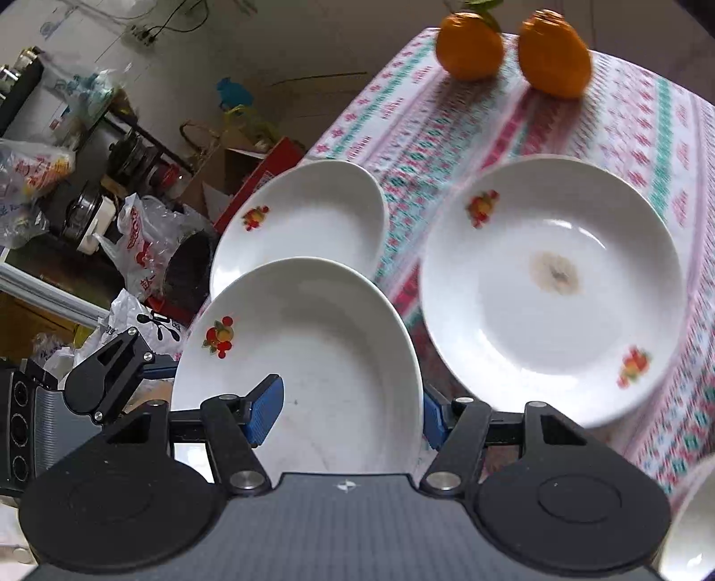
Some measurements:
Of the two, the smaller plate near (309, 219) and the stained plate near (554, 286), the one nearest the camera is the stained plate.
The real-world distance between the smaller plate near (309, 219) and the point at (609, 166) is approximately 288 mm.
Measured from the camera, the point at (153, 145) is 1195 mm away.
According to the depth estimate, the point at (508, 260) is 217 mm from the camera.
